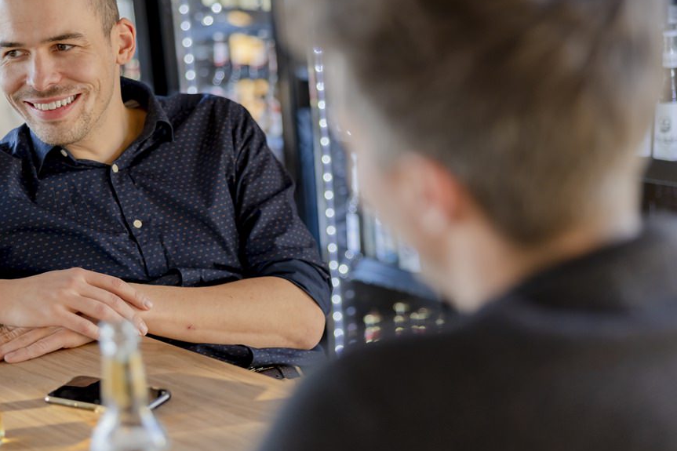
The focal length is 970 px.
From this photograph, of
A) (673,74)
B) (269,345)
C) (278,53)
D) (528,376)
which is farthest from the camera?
(278,53)

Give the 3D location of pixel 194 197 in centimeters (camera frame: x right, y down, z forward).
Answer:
(-30, -6, 200)

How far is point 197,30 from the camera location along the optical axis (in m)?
3.62

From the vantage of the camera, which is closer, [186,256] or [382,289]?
[186,256]

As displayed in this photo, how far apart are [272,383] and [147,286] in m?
0.41

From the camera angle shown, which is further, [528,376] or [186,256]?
[186,256]

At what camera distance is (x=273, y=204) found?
79.6 inches

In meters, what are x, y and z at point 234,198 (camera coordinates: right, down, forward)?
(-0.22, -0.06, 2.04)

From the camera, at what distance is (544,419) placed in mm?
609

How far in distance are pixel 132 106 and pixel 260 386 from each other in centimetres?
98

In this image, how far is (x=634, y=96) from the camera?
0.69 m

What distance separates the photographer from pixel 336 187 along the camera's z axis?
11.4 feet

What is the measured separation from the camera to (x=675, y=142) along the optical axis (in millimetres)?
2381

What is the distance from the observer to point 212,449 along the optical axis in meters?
1.20

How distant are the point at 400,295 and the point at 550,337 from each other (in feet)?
10.0

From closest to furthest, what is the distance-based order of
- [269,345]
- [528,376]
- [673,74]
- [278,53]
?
[528,376], [269,345], [673,74], [278,53]

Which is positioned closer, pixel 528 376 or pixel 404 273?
pixel 528 376

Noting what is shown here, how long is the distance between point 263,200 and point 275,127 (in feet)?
4.93

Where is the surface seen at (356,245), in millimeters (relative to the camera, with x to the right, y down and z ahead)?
(66, 72, 3556)

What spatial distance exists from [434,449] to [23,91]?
1546 mm

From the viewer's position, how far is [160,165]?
2012 millimetres

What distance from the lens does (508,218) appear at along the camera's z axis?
2.27ft

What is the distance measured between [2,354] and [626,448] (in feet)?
3.95
